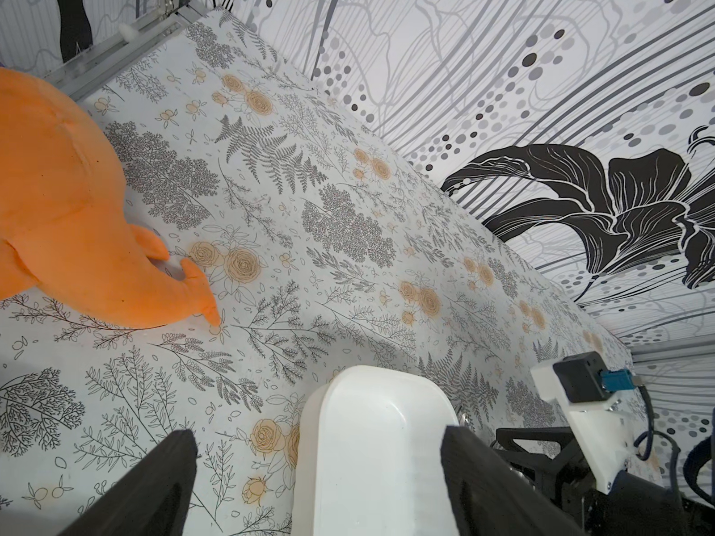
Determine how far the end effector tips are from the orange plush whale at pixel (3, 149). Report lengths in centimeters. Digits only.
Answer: 24.0
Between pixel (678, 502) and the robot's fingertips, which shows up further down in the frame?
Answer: pixel (678, 502)
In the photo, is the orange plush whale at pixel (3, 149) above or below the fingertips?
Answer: above
